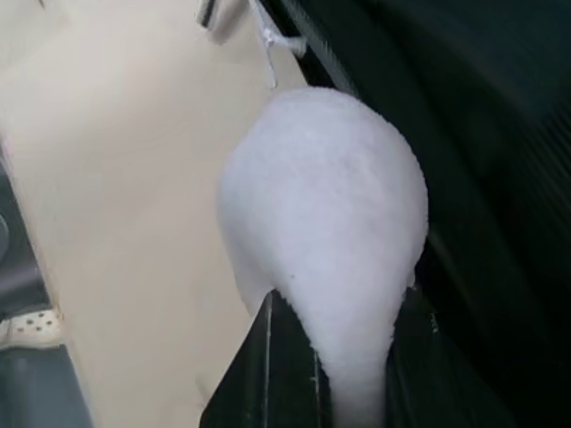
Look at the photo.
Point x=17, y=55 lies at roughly 0.249 m from the camera.
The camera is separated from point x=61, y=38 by 0.242 m.
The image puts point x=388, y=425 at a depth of 0.063 m.
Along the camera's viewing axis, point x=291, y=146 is 0.082 m out.
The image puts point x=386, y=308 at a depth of 0.070 m.
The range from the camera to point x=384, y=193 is 0.078 m.
